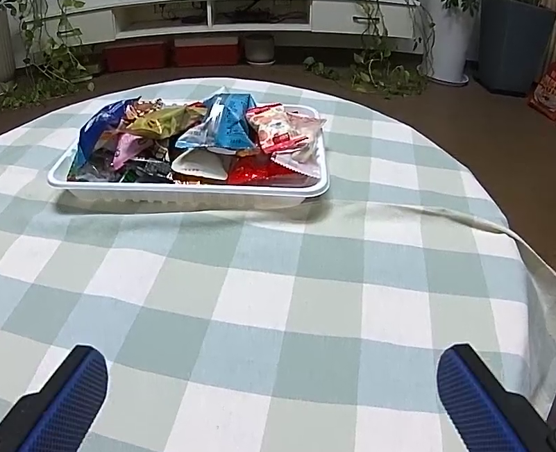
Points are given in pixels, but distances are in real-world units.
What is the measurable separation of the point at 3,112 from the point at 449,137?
81.08 inches

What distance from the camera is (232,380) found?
25.1cm

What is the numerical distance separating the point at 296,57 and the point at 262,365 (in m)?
2.075

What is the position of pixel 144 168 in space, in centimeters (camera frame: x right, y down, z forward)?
(-12.6, -5.4, 38.4)

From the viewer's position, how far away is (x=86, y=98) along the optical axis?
177.1 centimetres

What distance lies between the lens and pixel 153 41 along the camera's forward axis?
1966 mm

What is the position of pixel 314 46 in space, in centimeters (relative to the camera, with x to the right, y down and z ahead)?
(19.0, -93.4, 207.2)

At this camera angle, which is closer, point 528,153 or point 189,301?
point 189,301

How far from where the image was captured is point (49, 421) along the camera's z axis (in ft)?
0.243

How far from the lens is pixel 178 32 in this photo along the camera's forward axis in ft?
6.244

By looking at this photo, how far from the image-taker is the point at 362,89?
1850 mm

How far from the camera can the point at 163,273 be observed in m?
0.321

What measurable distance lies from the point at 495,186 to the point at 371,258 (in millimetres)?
1184

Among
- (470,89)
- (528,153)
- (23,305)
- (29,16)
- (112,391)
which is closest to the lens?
(112,391)

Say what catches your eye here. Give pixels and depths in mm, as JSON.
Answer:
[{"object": "checked counter", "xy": [200, 339], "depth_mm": 275}, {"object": "white tray", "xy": [188, 193], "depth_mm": 364}]

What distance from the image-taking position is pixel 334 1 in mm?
1762

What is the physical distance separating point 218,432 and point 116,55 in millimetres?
2173

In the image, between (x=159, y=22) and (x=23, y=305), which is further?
(x=159, y=22)
